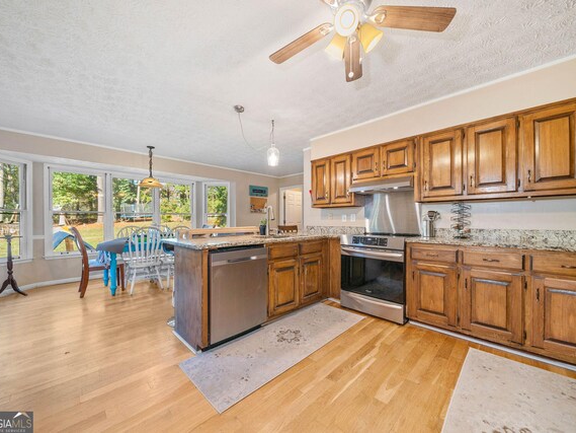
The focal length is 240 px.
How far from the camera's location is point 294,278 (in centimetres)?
278

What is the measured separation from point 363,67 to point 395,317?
2541mm

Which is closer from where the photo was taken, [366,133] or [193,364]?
[193,364]

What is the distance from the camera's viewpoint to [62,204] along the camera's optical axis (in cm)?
435

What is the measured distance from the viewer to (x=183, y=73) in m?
2.17

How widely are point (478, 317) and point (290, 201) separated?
5.61m

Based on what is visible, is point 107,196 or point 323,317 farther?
point 107,196

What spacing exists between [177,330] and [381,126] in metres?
3.41

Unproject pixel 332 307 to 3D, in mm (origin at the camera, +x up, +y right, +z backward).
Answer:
(-1178, 579, -3029)

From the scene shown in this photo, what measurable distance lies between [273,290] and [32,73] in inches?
120

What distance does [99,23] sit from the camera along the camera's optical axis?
1637mm

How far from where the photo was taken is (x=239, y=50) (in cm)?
188

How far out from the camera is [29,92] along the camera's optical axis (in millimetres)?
2520

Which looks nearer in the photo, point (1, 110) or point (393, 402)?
point (393, 402)

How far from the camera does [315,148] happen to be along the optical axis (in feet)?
13.0

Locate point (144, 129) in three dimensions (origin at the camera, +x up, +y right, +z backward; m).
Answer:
(1.28, -2.11, -3.51)

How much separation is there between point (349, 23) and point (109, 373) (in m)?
2.84

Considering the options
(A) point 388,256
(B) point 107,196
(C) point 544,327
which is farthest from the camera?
(B) point 107,196

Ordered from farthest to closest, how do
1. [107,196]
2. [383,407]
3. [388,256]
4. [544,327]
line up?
[107,196] > [388,256] > [544,327] > [383,407]

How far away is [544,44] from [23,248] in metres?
6.96

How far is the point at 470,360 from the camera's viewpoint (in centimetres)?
191

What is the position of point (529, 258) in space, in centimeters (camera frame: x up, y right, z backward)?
(-34, 198, -188)

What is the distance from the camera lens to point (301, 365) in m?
1.88
